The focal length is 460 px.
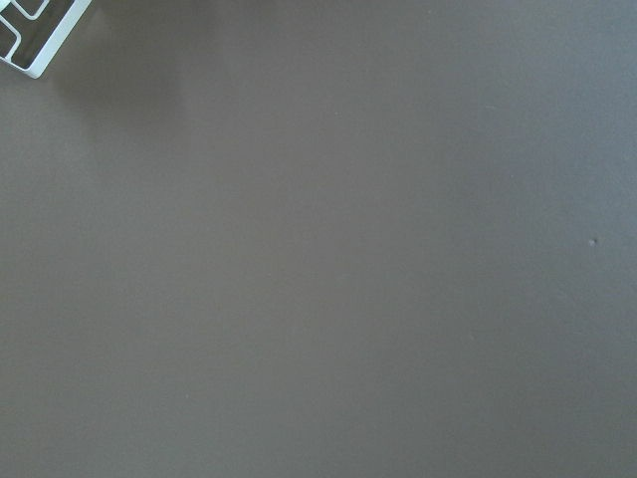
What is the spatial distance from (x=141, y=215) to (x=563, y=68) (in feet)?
1.234

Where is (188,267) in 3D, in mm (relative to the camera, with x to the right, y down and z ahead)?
(-107, 21, 379)

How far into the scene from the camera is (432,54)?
39.7 centimetres

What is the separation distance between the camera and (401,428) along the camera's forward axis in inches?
13.90

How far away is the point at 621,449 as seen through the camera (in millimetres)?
344

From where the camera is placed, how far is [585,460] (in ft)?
1.128

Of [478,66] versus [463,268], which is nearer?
[463,268]

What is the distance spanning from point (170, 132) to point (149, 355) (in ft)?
0.610

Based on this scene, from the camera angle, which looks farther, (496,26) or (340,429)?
(496,26)

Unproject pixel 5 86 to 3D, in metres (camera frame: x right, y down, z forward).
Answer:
(-0.280, -0.139, 0.411)

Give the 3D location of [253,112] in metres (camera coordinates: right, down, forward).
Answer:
(-0.056, -0.111, 0.396)

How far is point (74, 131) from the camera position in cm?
40.1

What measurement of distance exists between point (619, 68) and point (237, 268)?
1.185 feet

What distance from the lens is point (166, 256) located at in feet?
1.251

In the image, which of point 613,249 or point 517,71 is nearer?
point 613,249

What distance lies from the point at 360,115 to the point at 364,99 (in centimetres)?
1.5

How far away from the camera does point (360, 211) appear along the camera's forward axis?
37.9cm

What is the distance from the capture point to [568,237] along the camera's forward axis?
369 millimetres

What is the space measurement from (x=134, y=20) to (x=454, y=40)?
283mm

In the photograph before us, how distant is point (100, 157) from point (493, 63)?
345 mm

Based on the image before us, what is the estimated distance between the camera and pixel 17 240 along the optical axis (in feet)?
1.276
